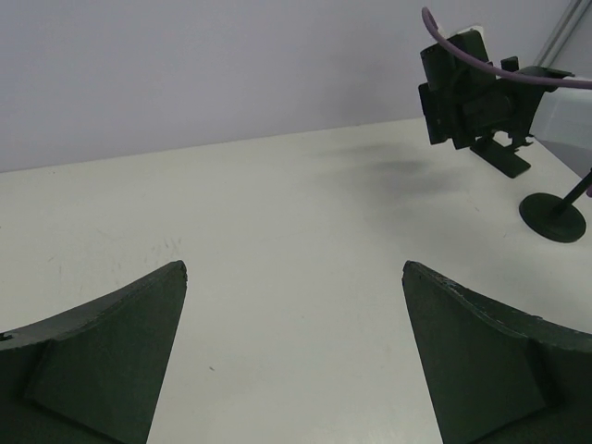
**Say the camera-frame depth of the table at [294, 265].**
54.5 centimetres

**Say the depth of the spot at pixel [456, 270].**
56.0 centimetres

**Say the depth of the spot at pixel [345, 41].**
64.1 centimetres

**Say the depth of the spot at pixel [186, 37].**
55.2 centimetres

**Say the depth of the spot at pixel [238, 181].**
65.0 centimetres

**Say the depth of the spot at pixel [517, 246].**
61.2 centimetres

